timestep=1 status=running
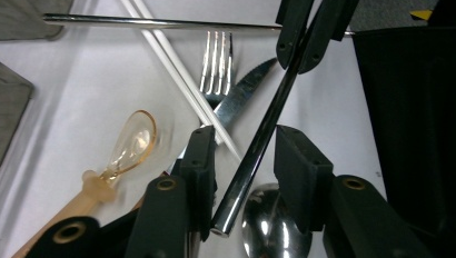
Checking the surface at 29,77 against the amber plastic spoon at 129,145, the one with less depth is the amber plastic spoon at 129,145.
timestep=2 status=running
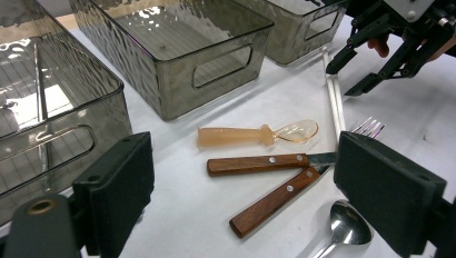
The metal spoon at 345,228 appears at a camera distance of 19.0 cm.
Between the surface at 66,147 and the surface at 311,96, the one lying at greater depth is the surface at 311,96.
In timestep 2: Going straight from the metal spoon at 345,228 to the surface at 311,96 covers 17.8 cm.
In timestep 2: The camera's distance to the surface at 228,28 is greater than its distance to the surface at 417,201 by 27.2 cm.
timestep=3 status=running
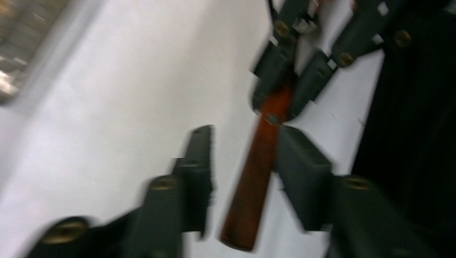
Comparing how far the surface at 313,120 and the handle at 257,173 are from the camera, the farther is the surface at 313,120.
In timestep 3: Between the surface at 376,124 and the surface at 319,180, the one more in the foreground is the surface at 319,180.
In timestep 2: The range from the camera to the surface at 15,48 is 31.3 cm.
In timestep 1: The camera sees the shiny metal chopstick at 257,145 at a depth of 9.4 cm.
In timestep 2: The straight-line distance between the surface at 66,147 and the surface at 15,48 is 20.4 cm.
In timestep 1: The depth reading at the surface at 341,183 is 6.9 cm.
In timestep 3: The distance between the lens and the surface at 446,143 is 14.8 cm.
